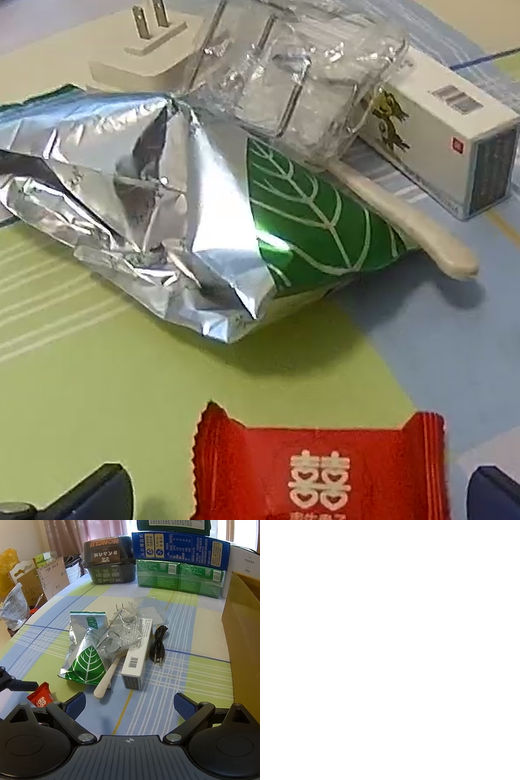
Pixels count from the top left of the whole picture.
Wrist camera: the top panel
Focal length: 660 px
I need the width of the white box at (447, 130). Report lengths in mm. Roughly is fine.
56 millimetres.

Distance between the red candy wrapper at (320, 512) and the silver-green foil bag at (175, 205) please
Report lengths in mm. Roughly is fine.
103 millimetres.

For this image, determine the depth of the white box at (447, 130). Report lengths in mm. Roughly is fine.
207 millimetres.

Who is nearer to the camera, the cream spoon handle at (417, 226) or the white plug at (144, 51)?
The cream spoon handle.

